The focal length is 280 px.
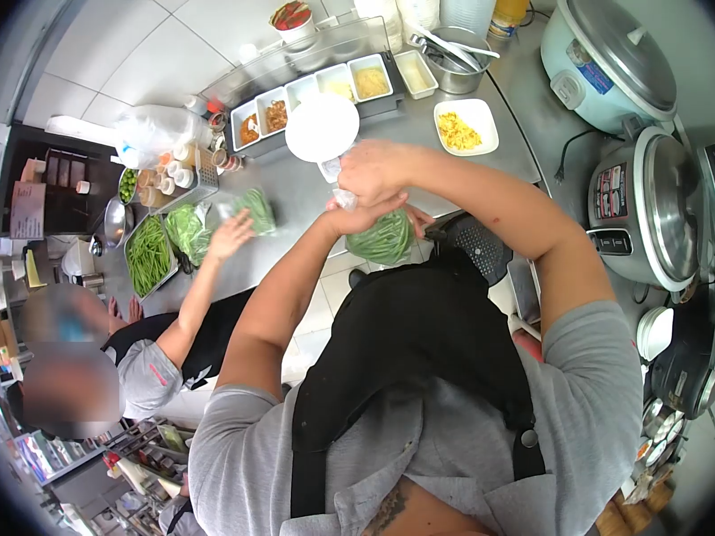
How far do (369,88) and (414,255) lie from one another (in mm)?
947

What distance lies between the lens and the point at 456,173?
0.317m

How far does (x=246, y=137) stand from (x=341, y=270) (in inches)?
40.33

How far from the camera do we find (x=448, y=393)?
0.230 meters

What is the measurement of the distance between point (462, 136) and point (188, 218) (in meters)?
0.818

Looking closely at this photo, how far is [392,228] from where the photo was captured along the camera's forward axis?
1.359ft

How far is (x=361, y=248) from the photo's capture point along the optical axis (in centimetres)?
46.1

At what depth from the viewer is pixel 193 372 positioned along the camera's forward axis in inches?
30.12

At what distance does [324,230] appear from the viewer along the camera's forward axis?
0.435 m

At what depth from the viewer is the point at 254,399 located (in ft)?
0.948

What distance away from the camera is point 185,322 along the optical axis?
23.83 inches

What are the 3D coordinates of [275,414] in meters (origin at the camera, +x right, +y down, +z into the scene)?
(-0.088, 0.156, 0.253)

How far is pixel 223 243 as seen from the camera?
0.646 m

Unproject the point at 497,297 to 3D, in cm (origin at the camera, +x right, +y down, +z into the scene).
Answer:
(73.4, 16.2, 130.3)

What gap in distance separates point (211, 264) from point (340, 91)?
0.567m

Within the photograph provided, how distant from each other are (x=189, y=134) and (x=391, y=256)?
69.5 cm

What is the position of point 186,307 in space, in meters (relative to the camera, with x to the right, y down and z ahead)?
(-0.449, 0.107, 0.616)

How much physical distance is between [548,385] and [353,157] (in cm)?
34.6
